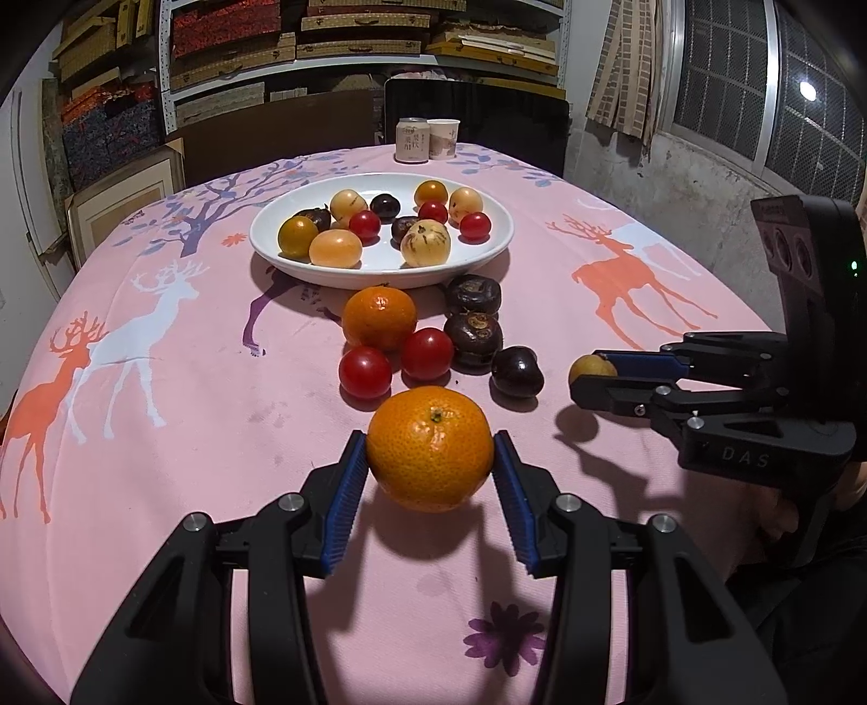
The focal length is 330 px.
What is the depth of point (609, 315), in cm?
25.6
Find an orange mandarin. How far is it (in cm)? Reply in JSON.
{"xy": [429, 449], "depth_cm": 10.2}
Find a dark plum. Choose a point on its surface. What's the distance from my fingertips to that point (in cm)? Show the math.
Where the fingertips would meet: pixel (427, 444), depth ≈ 13.1 cm
Dark plum: pixel (518, 372), depth ≈ 17.7 cm
Ahead = object depth - fingertip depth = 17.7 - 13.1 = 4.6 cm
Right of the fingertips ≈ 4.9 cm
Down from the fingertips ≈ -2.7 cm
Distance = sqrt(ahead^2 + right^2 + down^2) = sqrt(4.6^2 + 4.9^2 + (-2.7)^2) = 7.2 cm
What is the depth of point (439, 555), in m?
0.128
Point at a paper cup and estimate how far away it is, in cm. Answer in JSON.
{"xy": [445, 139], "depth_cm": 55.8}
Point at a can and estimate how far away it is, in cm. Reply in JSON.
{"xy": [412, 140], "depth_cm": 52.8}
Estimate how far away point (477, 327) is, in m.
0.205
